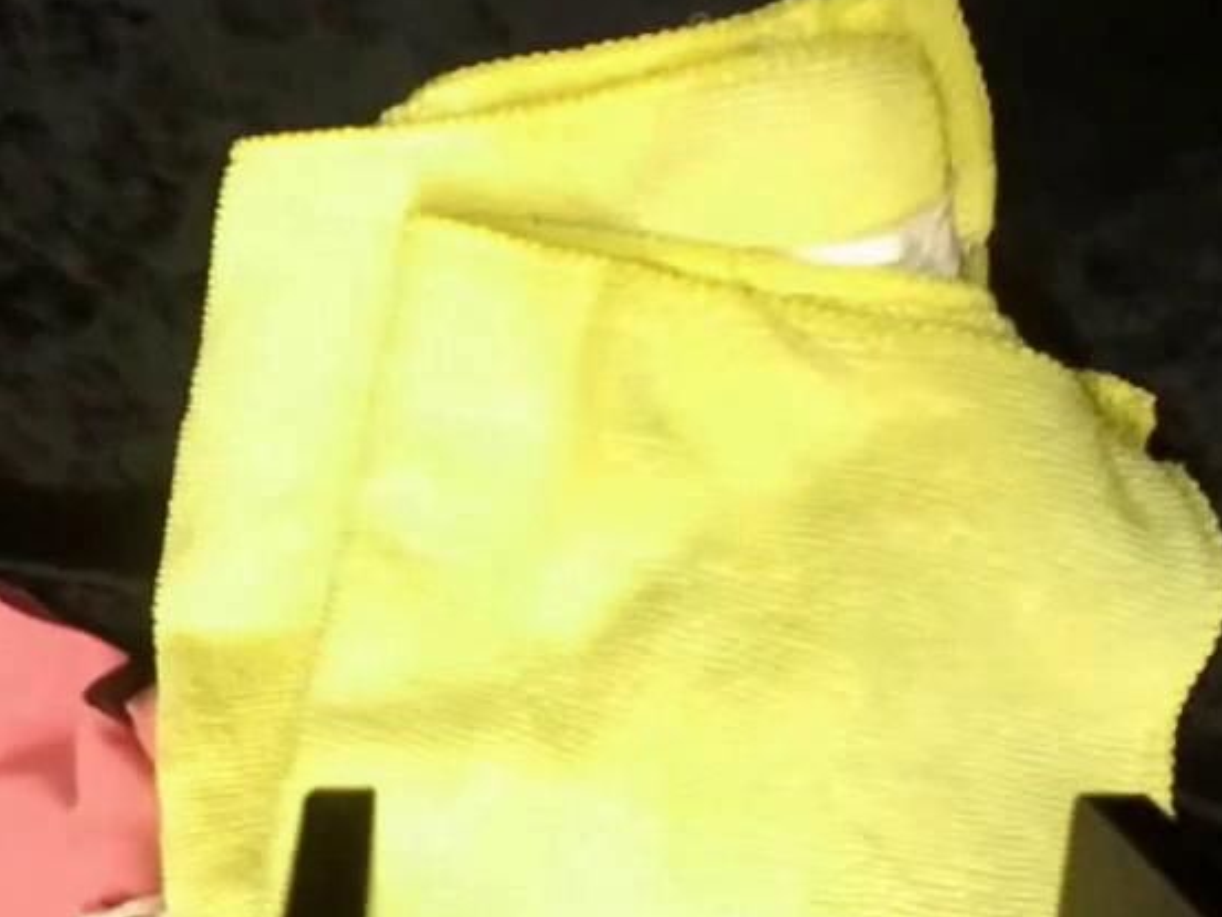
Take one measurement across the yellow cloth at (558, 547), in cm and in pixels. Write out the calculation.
Physical span ≈ 18.9 cm
Edges: (174, 485), (1210, 653)
Span in pixels = sqrt((1210 - 174)^2 + (653 - 485)^2) = 1050 px
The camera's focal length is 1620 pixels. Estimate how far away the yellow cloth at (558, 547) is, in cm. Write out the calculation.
Distance = focal length * physical span / span in pixels = 1620 * 18.9 / 1050 = 29.2 cm
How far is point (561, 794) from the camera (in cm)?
27.0
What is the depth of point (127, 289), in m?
0.32
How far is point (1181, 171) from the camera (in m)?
0.26
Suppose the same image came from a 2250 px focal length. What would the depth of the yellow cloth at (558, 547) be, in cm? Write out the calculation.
Distance = focal length * physical span / span in pixels = 2250 * 18.9 / 1050 = 40.5 cm
